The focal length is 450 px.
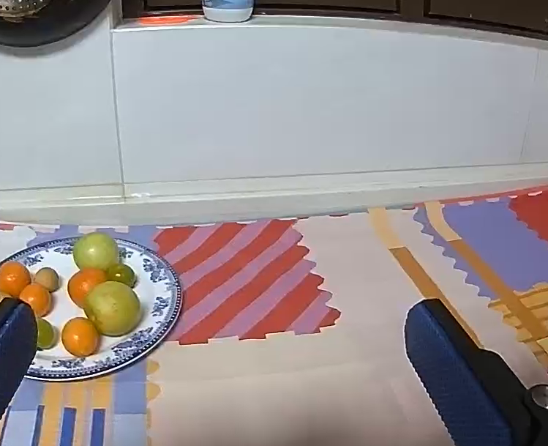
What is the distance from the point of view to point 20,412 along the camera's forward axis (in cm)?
29.3

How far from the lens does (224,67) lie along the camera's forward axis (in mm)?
478

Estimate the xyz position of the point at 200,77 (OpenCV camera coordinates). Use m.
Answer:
(-0.081, -0.161, 0.478)

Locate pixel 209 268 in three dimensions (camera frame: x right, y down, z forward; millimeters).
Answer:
(-70, 50, 487)

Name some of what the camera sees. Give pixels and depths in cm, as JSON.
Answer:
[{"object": "plate", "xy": [164, 307], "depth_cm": 41.1}]

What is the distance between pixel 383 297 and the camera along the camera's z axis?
45.8 centimetres

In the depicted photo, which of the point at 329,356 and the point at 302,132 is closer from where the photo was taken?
the point at 329,356

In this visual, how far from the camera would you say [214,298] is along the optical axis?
446 mm

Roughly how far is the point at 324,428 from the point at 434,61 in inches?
17.58

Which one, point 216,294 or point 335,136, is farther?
point 335,136

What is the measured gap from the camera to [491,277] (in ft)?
1.601

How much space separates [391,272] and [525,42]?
16.18 inches

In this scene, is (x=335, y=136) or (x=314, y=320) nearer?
(x=314, y=320)

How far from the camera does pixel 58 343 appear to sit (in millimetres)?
365

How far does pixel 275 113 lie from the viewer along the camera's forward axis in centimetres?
51.9

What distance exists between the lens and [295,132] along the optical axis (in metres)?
0.537

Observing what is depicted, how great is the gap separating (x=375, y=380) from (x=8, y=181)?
471 millimetres

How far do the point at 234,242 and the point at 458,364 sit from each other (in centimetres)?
45.1
